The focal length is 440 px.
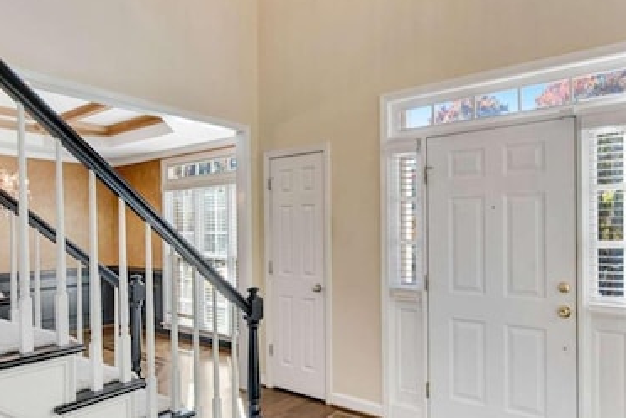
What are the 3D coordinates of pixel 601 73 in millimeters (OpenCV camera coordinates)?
(1631, -760, 2351)

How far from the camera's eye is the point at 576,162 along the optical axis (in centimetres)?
237

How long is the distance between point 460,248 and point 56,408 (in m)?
2.27

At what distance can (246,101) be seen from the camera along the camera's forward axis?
3.89 m

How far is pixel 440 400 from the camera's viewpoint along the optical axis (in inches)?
114

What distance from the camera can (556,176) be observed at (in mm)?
2430

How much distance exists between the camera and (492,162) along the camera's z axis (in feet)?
8.80

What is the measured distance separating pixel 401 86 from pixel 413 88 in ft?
0.33

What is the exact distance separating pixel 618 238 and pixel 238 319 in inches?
119

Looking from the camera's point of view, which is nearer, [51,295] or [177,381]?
[177,381]

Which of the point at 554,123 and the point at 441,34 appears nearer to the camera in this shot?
the point at 554,123

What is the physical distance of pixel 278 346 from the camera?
12.6 feet

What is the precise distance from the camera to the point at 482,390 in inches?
107

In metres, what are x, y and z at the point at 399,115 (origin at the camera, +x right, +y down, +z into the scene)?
(0.65, -0.68, 3.17)

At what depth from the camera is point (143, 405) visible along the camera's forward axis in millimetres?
2008

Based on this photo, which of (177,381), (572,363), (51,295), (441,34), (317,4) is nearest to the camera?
(177,381)

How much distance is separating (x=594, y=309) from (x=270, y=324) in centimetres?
256

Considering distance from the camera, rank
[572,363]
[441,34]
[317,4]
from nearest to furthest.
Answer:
[572,363] → [441,34] → [317,4]

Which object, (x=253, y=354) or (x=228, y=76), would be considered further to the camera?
(x=228, y=76)

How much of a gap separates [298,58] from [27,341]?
9.35 ft

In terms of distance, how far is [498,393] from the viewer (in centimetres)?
264

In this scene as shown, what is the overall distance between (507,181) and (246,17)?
266cm

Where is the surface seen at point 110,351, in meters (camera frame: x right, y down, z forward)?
(-2.12, 1.52, 4.84)
